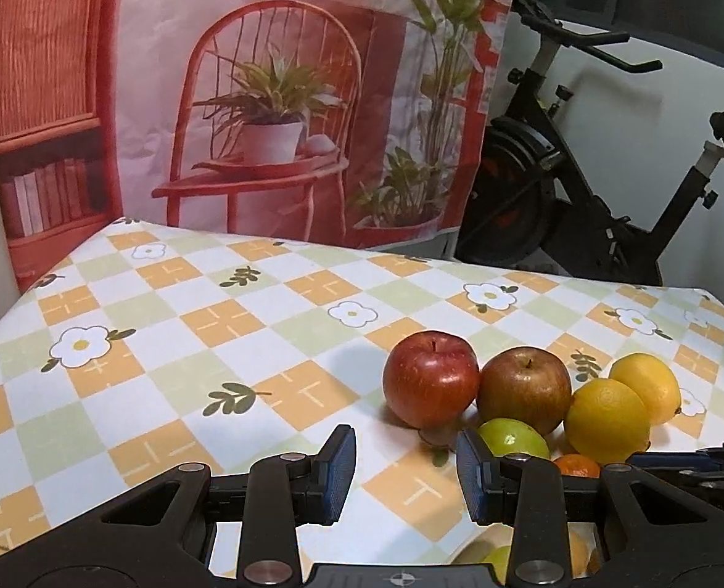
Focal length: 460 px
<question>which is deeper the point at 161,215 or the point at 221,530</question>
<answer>The point at 161,215.</answer>
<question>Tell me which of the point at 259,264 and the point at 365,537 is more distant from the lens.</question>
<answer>The point at 259,264.</answer>
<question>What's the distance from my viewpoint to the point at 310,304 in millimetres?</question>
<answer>421 mm.</answer>
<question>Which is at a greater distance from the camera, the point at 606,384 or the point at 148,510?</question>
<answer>The point at 606,384.</answer>
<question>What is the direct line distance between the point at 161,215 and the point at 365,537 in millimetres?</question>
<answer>733 mm.</answer>
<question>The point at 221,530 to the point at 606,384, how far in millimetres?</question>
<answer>253 mm.</answer>
